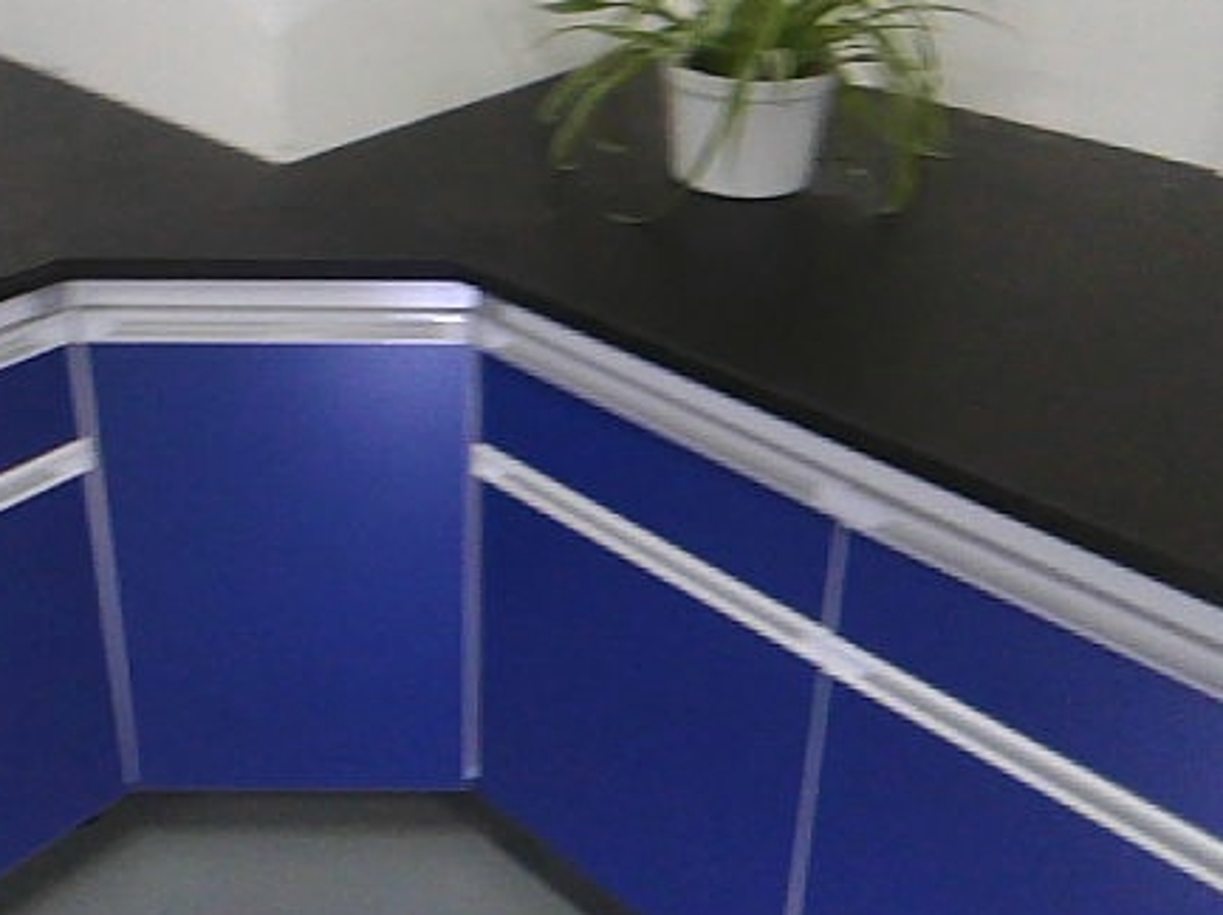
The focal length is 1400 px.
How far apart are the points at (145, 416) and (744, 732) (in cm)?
63.1
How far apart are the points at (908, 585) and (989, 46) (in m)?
0.799
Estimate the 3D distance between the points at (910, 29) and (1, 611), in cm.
121.4
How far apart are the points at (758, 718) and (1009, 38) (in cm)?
84.9
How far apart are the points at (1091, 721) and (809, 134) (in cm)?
73.6
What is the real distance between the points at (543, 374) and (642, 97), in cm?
31.2
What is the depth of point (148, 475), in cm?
140.0
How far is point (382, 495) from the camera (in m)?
1.419
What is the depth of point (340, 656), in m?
1.504
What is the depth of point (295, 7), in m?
1.461
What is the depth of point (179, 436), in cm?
138.7
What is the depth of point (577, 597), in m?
1.300
